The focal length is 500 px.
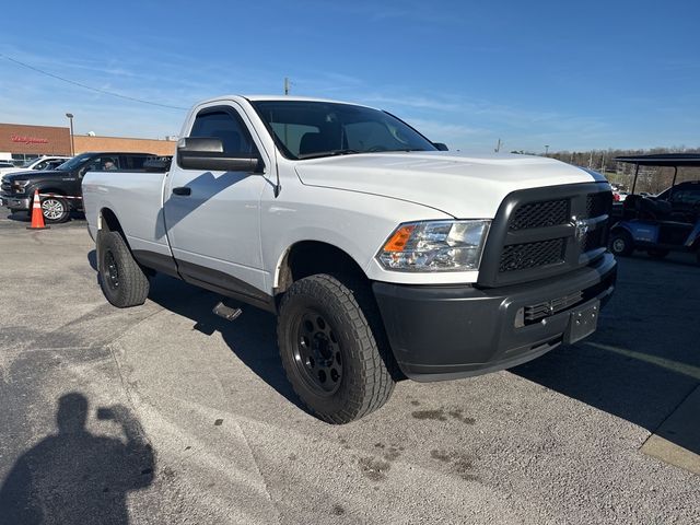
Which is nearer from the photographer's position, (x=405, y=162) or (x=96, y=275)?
(x=405, y=162)

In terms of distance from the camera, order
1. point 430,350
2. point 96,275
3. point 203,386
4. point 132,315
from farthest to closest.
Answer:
1. point 96,275
2. point 132,315
3. point 203,386
4. point 430,350

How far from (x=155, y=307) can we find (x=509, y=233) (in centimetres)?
432

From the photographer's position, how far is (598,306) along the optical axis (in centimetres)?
298

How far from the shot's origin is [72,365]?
3898 millimetres

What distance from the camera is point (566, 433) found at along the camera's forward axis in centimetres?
292

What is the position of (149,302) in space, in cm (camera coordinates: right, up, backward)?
(-231, -46, -580)

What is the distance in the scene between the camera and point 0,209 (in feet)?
55.8

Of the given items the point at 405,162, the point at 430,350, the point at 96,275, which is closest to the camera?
the point at 430,350

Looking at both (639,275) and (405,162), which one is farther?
(639,275)

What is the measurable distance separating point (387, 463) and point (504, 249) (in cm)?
127

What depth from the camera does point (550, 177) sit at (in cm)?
269

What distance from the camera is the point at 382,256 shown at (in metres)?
2.51

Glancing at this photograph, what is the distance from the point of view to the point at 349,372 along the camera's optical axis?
9.01 ft

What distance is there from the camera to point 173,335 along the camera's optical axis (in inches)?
183

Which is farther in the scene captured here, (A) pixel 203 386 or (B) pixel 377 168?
(A) pixel 203 386

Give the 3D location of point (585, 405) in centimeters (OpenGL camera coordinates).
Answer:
(152, -92, -325)

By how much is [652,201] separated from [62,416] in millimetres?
11192

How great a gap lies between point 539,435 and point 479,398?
20.8 inches

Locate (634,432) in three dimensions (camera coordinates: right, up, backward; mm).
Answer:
(1651, -985, -2914)

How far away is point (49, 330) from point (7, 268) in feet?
11.4

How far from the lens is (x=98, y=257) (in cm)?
561

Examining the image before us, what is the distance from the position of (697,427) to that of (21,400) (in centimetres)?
422
